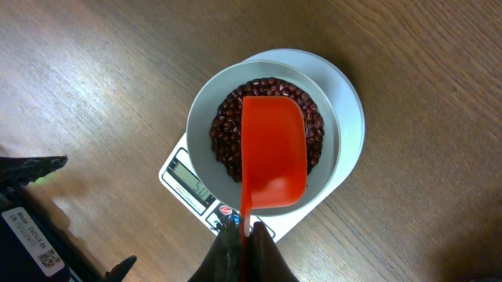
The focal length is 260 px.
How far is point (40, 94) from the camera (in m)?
0.360
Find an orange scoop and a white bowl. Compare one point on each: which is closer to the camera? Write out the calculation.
Orange scoop: pixel (272, 138), depth ≈ 10.8 cm
White bowl: pixel (248, 70), depth ≈ 19.7 cm
Comparison: 10.8 < 19.7
Closer: orange scoop
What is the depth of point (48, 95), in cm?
35.6
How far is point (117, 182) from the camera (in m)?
0.349
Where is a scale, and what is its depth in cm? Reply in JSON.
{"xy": [180, 181], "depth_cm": 30.1}
